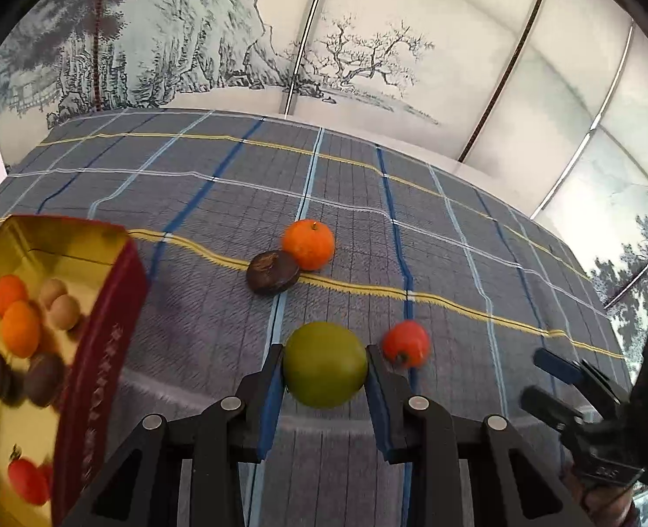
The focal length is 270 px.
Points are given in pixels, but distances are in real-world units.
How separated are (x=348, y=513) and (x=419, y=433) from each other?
10.1 cm

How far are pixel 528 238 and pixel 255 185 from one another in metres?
0.492

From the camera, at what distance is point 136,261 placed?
142 mm

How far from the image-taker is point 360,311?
20.3 centimetres

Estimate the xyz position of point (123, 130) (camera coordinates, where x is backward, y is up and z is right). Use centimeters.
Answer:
(-32.2, 23.6, -34.1)

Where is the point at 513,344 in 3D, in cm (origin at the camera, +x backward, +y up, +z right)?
(-22.2, -8.1, 20.0)

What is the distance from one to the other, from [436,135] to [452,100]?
0.369 ft

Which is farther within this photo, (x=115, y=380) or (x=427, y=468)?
(x=115, y=380)

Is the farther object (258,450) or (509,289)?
(509,289)

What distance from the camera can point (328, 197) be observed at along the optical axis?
0.966ft

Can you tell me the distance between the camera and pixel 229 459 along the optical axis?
52 millimetres

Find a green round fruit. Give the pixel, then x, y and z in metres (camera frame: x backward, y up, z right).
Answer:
(325, 371), at (-0.097, -0.041, 0.001)

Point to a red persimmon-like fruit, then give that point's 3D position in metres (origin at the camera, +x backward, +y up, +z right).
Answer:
(406, 344), at (-0.165, -0.052, 0.054)

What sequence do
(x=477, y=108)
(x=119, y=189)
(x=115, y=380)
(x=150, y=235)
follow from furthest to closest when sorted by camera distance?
(x=477, y=108), (x=119, y=189), (x=150, y=235), (x=115, y=380)

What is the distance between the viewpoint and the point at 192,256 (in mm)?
195

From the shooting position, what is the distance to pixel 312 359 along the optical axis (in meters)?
0.099

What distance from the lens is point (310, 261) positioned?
199 mm

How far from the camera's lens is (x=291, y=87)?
0.526m

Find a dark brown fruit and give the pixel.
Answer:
(273,273)

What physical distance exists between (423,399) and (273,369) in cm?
5.6

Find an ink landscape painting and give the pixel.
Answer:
(196,52)
